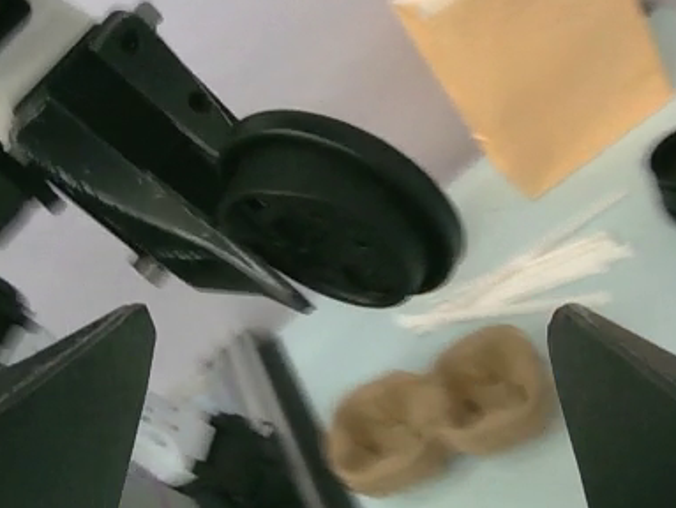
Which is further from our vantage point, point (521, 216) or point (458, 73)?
point (521, 216)

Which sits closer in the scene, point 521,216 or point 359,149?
point 359,149

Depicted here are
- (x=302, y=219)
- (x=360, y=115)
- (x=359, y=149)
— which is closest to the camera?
(x=359, y=149)

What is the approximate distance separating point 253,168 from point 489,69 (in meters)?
0.577

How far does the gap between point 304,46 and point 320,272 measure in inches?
26.37

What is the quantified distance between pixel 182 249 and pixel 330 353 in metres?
0.609

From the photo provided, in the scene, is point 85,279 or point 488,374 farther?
point 85,279

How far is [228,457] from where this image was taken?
0.668 metres

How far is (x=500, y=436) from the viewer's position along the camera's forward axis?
1.936ft

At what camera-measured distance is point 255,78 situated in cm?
85.4

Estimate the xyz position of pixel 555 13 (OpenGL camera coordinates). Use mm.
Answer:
(229, 254, -711)

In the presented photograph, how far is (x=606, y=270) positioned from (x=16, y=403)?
0.695 meters

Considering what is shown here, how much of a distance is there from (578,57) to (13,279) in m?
0.729

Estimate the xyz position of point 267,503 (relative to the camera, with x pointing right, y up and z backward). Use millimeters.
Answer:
(-72, -255, -714)

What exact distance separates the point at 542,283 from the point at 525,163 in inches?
6.11

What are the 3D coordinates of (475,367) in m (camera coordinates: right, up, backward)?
(0.131, -0.108, -0.659)

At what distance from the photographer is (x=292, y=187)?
20.7 centimetres

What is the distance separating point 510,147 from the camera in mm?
795

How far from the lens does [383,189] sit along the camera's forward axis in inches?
8.18

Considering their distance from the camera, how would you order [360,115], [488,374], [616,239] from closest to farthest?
[488,374], [616,239], [360,115]

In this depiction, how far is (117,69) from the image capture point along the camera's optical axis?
25.9 centimetres

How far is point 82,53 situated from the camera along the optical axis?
0.268 metres

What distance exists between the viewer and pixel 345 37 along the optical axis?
2.843 ft
